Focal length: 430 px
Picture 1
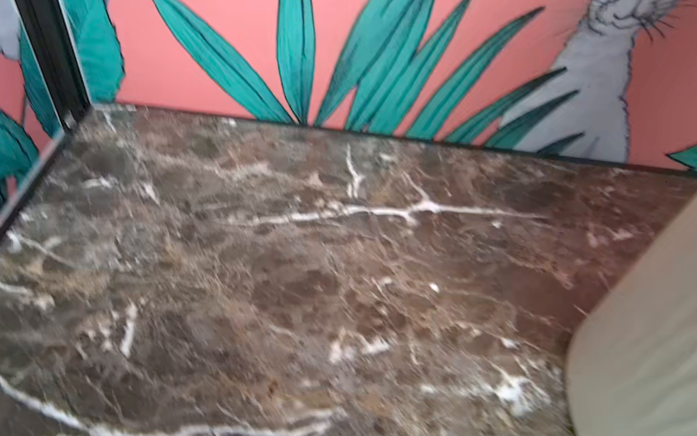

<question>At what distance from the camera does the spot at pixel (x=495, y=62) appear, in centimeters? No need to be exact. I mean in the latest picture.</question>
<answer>Around 47 centimeters.</answer>
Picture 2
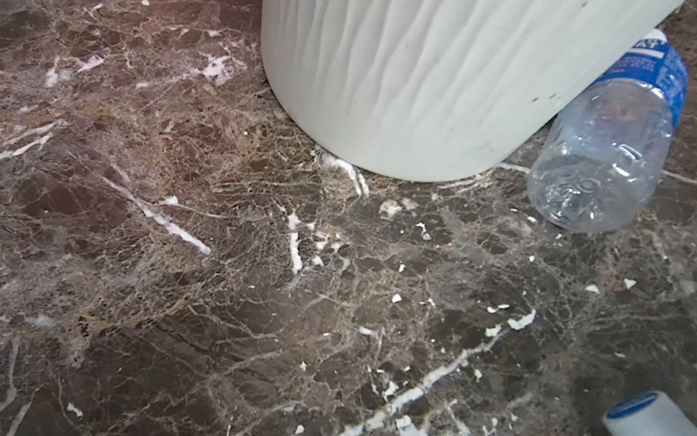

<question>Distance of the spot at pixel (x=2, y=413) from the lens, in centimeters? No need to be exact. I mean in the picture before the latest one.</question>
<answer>Around 22 centimeters.</answer>
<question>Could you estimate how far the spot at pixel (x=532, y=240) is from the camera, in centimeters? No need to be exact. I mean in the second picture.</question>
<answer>Around 32 centimeters.</answer>
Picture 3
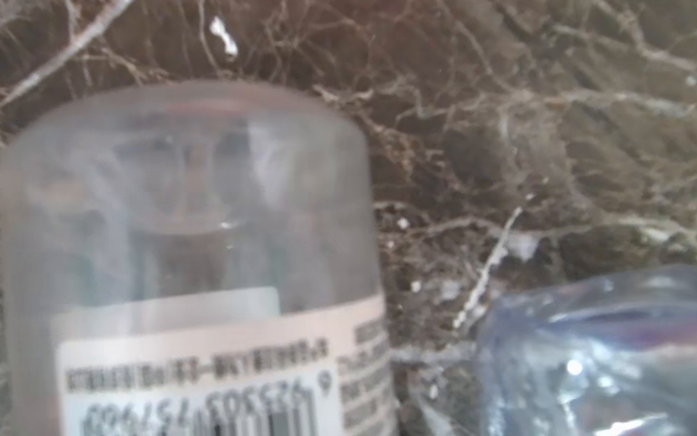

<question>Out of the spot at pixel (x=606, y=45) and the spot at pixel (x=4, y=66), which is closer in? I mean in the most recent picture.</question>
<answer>The spot at pixel (x=4, y=66).</answer>
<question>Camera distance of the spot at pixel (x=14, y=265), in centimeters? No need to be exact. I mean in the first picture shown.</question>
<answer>Around 29 centimeters.</answer>
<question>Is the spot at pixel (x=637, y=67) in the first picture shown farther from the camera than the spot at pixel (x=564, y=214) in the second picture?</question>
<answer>Yep.</answer>
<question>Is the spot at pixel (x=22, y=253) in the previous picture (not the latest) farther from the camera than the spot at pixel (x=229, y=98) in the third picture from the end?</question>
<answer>Nope.</answer>
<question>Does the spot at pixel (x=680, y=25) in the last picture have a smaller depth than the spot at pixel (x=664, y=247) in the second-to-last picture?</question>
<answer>Yep.</answer>
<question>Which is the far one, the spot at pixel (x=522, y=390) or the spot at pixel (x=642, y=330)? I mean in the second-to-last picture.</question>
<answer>The spot at pixel (x=642, y=330).</answer>
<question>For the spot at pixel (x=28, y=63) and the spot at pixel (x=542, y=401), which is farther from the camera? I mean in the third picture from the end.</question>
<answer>The spot at pixel (x=28, y=63).</answer>
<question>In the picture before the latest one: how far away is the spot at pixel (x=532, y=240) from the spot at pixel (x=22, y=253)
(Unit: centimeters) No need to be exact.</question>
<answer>Around 33 centimeters.</answer>
